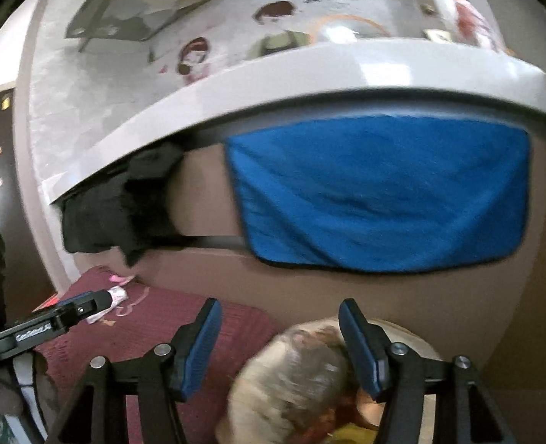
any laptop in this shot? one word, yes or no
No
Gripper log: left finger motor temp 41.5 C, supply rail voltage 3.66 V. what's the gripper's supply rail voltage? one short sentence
The gripper's supply rail voltage is 3.66 V.
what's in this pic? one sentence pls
Black gripper fingers are in front of a pale round container with mixed items in it, with hanging fabric behind, a dark red surface to the left and part of another black device at the left edge.
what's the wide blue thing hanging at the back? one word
Cloth
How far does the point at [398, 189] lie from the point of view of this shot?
202mm
